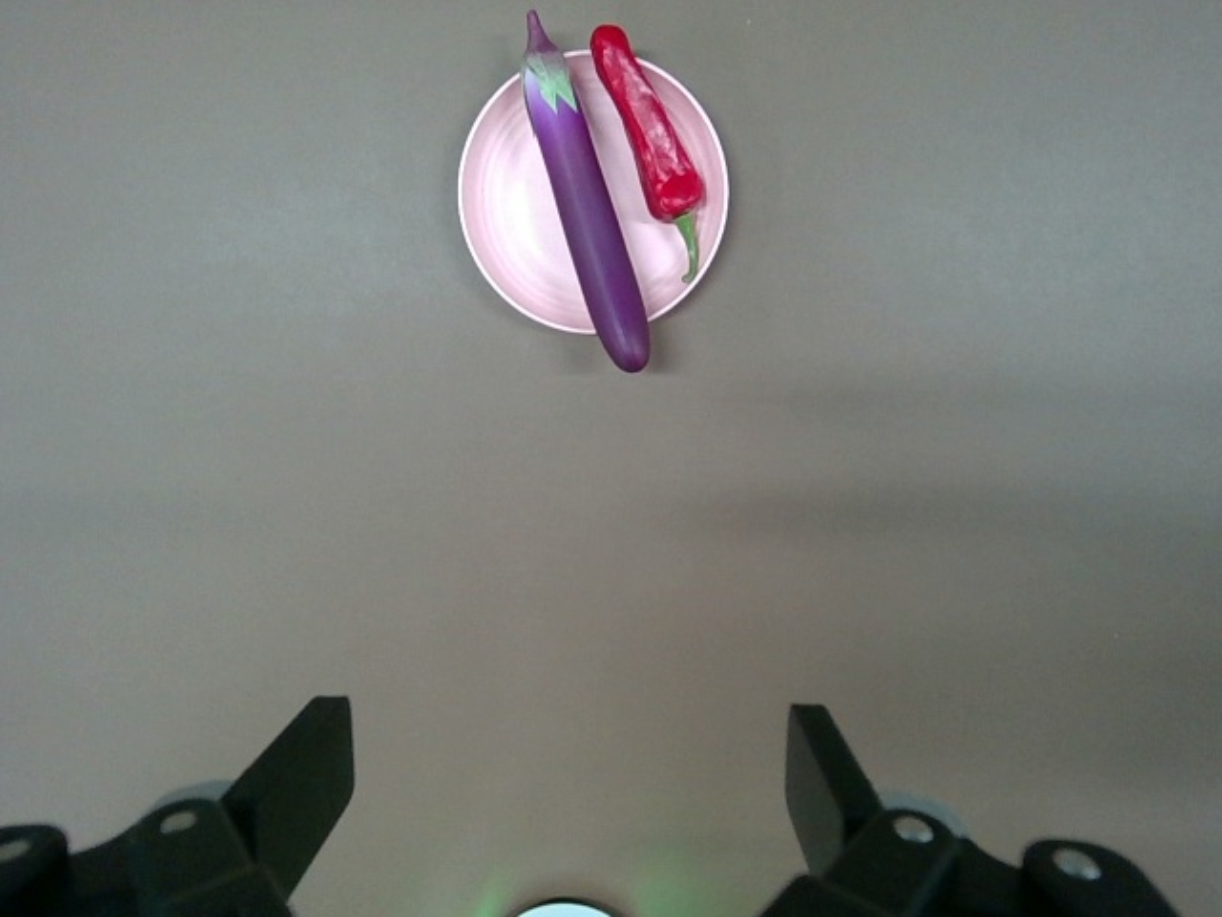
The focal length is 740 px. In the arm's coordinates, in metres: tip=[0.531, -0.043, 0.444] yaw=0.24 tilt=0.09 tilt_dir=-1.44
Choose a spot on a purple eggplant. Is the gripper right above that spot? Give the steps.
Purple eggplant: at (562, 132)
Going straight down, the gripper lands at: (609, 446)
Error right in the image ≈ -0.027 m
Error up in the image ≈ 0.227 m
Image right, in the arm's axes = (cos(yaw), sin(yaw)) = (cos(0.24), sin(0.24)) = (0.971, 0.238)
Image up, in the arm's axes = (-sin(yaw), cos(yaw)) = (-0.238, 0.971)
Move = error right · image right + error up · image up = -0.027 · (0.971, 0.238) + 0.227 · (-0.238, 0.971) = (-0.080, 0.214) m
Target = tip + move = (0.531, -0.043) + (-0.080, 0.214) = (0.451, 0.171) m
Length of the move = √((-0.080)² + 0.214²) = 0.228 m
Lined up (within 0.02 m)? 0.228 ≥ 0.02, so no
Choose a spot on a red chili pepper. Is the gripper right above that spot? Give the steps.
Red chili pepper: at (673, 182)
Going straight down, the gripper lands at: (609, 446)
Error right in the image ≈ 0.049 m
Error up in the image ≈ 0.196 m
Image right, in the arm's axes = (cos(yaw), sin(yaw)) = (cos(0.24), sin(0.24)) = (0.971, 0.238)
Image up, in the arm's axes = (-sin(yaw), cos(yaw)) = (-0.238, 0.971)
Move = error right · image right + error up · image up = 0.049 · (0.971, 0.238) + 0.196 · (-0.238, 0.971) = (0.001, 0.202) m
Target = tip + move = (0.531, -0.043) + (0.001, 0.202) = (0.532, 0.159) m
Length of the move = √(0.001² + 0.202²) = 0.202 m
Lined up (within 0.02 m)? 0.202 ≥ 0.02, so no
